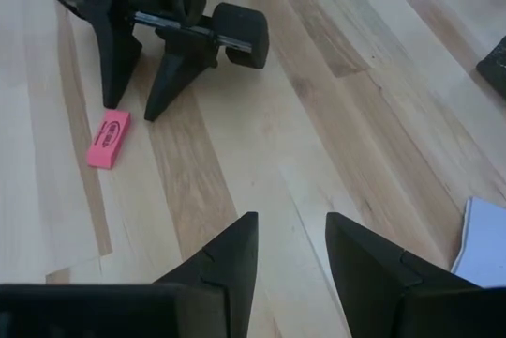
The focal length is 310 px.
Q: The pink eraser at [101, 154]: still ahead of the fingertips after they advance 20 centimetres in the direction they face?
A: No
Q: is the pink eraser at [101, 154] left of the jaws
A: Yes
